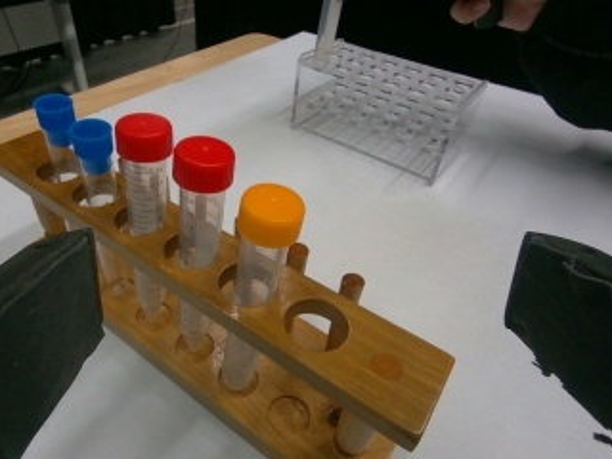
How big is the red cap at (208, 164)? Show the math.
Real span ≈ 2.0 cm
Edges: (174, 164), (234, 164)
Span in pixels = 234 − 174 = 60 px
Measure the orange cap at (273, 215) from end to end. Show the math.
Real span ≈ 2.0 cm
Edges: (239, 207), (300, 223)
Span in pixels = √((300 − 239)² + (223 − 207)²) = 63 px
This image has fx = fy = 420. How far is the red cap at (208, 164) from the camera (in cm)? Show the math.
Distance from the camera = focal length × real span / span in pixels = 420 × 2.0 / 60 = 14.0 cm
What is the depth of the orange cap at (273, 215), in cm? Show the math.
Distance from the camera = focal length × real span / span in pixels = 420 × 2.0 / 63 = 13.3 cm
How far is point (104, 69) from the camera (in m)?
2.081
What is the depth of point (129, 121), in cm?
15.4
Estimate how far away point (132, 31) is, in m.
2.405
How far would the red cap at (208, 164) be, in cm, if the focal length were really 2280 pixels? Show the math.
Distance from the camera = focal length × real span / span in pixels = 2280 × 2.0 / 60 = 76.0 cm
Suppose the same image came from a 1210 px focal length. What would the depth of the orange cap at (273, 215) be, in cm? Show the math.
Distance from the camera = focal length × real span / span in pixels = 1210 × 2.0 / 63 = 38.4 cm
